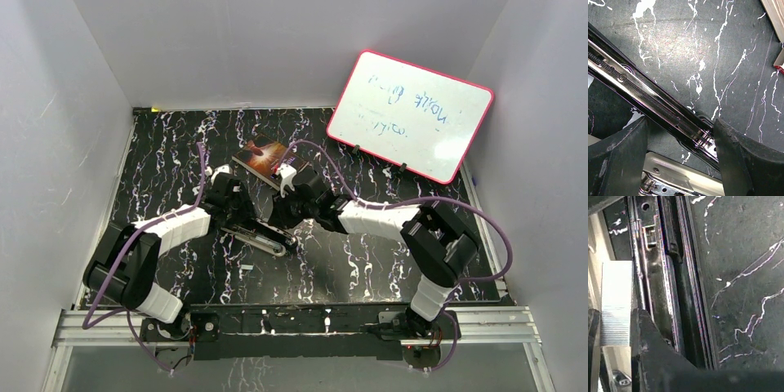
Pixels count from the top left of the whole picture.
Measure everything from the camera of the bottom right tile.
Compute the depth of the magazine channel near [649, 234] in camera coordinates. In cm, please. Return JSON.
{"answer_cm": 19.8}
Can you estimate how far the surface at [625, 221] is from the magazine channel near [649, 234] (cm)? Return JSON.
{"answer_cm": 2.9}
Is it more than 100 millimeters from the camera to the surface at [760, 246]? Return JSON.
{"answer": true}
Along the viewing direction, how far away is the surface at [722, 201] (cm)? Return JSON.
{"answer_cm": 20.3}
